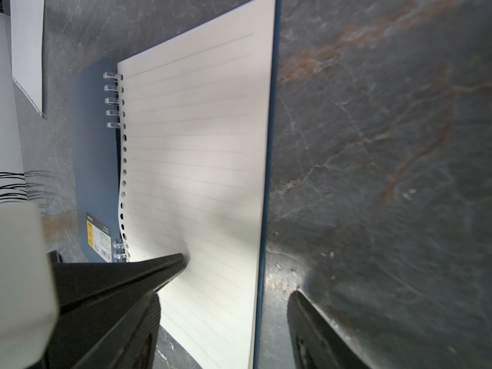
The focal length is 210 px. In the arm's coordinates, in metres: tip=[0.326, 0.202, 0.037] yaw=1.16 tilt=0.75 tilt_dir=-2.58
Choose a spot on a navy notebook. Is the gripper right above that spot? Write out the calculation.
Navy notebook: at (94, 144)
Where the gripper would land: (255, 276)
Offset right in the picture: about -0.206 m
Offset up in the picture: about 0.083 m
Picture right, in the arm's axes = (cos(yaw), sin(yaw)) = (cos(1.16), sin(1.16)) = (0.399, 0.917)
Picture up, in the arm's axes = (-sin(yaw), cos(yaw)) = (-0.917, 0.399)
Move = offset right * picture right + offset up * picture up = -0.206 * (0.399, 0.917) + 0.083 * (-0.917, 0.399) = (-0.158, -0.156) m
New position = tip + move = (0.326, 0.202) + (-0.158, -0.156) = (0.168, 0.046) m
Distance to move = sqrt((-0.158)^2 + (-0.156)^2) = 0.222 m
Lined up (within 0.02 m)? 0.222 >= 0.02, so no
